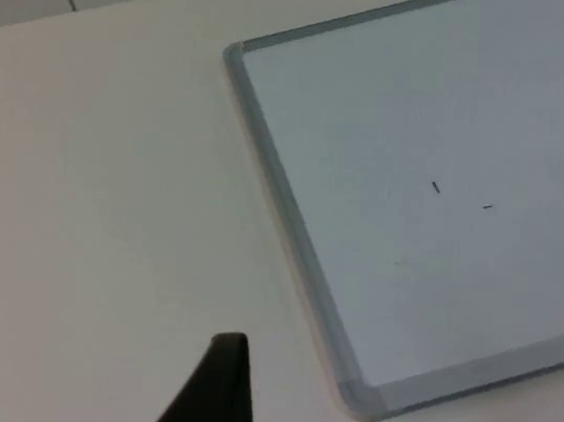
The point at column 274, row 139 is 0 mm above the table.
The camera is 385 mm above the table.
